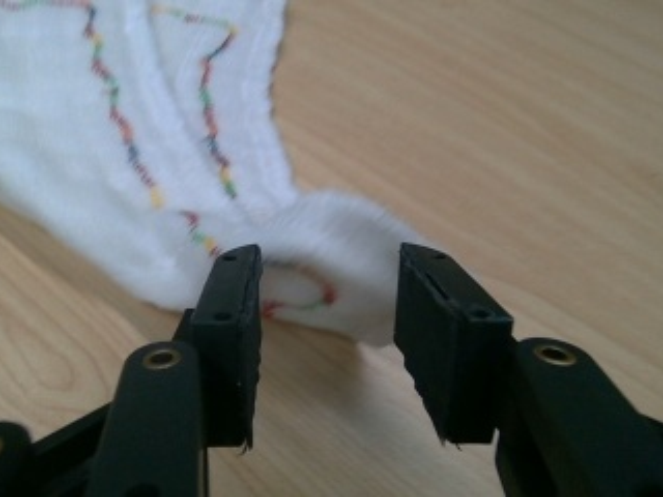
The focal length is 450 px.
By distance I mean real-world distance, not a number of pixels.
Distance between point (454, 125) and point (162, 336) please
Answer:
17 cm
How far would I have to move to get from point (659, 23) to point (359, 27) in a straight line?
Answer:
22 cm
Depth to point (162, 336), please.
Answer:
14 cm
